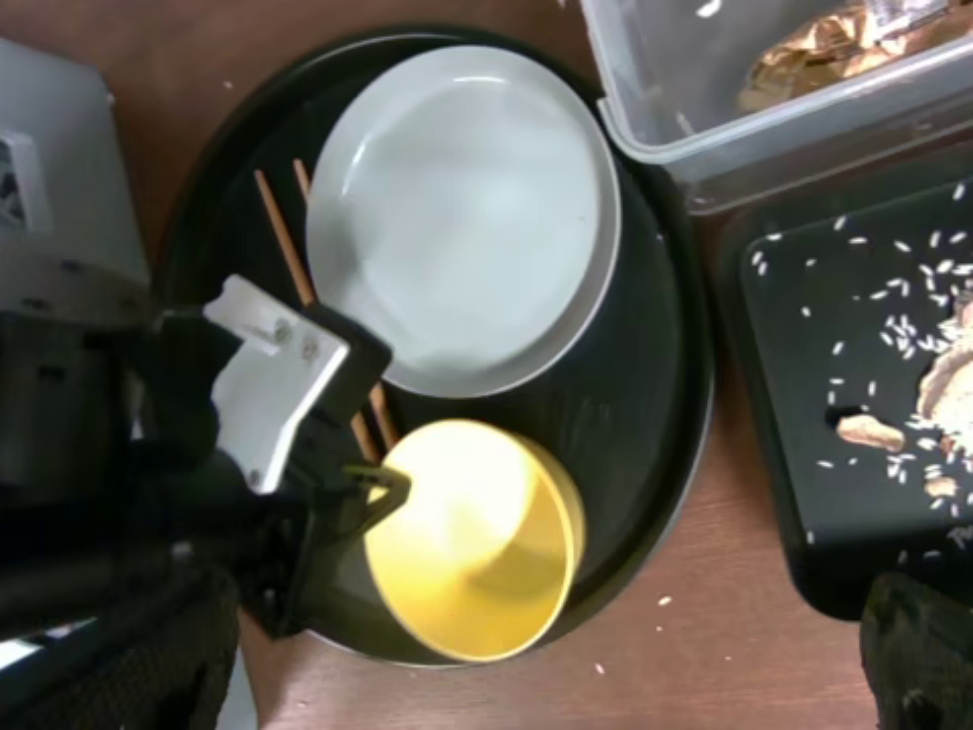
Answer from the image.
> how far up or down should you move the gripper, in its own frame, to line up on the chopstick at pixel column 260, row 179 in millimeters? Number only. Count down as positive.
-5
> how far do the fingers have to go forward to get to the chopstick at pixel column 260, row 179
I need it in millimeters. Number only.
352
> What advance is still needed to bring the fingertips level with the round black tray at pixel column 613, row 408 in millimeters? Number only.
237
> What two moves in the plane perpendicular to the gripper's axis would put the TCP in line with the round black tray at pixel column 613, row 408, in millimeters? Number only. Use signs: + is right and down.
[34, 96]
